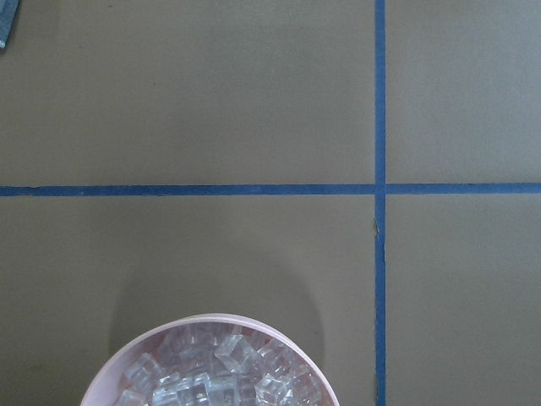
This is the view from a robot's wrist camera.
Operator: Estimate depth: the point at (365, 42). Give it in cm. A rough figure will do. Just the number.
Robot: 38
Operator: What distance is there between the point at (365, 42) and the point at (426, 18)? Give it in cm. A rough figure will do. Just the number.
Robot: 6
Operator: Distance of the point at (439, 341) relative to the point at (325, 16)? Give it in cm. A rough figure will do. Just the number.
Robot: 34
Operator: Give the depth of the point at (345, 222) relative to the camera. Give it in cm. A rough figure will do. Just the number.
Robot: 38
